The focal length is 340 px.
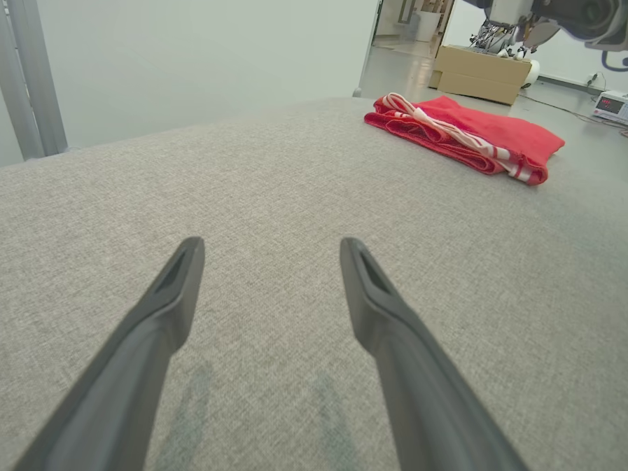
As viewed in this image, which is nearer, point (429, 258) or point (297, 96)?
point (429, 258)

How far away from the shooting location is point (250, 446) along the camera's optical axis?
0.11 meters

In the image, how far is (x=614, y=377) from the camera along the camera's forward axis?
0.18 metres

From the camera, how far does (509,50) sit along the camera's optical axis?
2.61m

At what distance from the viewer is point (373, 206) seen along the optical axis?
255 millimetres

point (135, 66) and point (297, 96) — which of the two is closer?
point (135, 66)

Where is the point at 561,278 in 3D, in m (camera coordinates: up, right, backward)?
(-0.028, 0.157, -0.238)

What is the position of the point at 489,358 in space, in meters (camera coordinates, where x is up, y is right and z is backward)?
(-0.056, 0.079, -0.168)

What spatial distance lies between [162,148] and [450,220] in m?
0.25

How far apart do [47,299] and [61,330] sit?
21mm

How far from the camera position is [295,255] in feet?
0.63

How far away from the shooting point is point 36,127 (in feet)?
1.55

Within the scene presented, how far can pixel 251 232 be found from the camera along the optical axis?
7.89 inches

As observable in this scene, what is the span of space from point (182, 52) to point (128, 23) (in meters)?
0.12

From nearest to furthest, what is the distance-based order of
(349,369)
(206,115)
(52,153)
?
(349,369) → (52,153) → (206,115)

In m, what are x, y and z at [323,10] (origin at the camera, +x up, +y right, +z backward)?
(0.586, 0.025, -0.881)

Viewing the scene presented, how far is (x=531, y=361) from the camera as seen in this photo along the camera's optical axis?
0.571 ft

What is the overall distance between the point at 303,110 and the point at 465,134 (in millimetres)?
202

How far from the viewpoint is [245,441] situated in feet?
0.36

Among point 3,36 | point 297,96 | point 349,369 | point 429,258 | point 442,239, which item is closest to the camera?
point 349,369

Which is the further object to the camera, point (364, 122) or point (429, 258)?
point (364, 122)

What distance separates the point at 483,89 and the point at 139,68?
254.1cm

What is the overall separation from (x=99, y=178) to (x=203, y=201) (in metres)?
0.08
